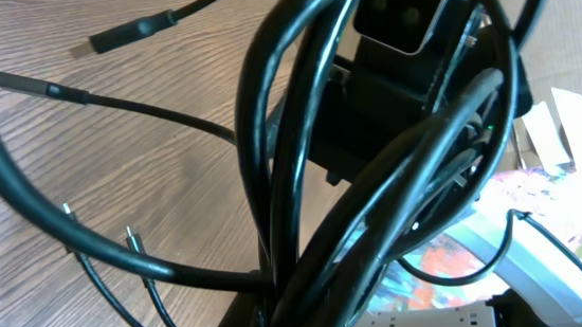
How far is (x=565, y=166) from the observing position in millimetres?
805

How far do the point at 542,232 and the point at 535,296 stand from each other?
71mm

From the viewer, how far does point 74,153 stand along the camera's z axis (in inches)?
14.96

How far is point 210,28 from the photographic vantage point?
2.042ft

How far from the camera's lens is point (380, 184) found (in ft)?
0.25

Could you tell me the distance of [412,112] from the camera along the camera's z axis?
20.4 cm

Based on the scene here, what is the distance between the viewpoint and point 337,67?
222 millimetres

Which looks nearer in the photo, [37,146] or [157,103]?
[37,146]

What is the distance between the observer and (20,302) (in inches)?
12.33

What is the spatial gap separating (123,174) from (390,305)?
1103mm

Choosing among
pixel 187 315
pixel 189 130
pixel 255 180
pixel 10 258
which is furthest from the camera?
pixel 189 130

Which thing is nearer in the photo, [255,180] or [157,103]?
[255,180]

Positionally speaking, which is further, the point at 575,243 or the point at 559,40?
the point at 575,243

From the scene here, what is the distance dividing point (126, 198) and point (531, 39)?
32.48 inches

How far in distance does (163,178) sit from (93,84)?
0.479 feet

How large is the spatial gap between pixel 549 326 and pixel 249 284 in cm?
40.9

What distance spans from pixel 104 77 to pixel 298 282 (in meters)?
0.44

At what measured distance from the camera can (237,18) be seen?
701 mm

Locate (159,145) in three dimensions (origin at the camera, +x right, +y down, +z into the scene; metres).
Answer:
(-0.184, -0.025, 0.480)

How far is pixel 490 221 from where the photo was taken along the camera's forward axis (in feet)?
1.01

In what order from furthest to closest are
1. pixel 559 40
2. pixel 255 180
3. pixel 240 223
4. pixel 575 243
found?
pixel 575 243, pixel 559 40, pixel 240 223, pixel 255 180

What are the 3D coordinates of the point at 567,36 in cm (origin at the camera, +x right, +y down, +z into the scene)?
(55.9, -25.6, 69.3)

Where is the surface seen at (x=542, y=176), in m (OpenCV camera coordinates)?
(0.612, 0.031, 0.833)
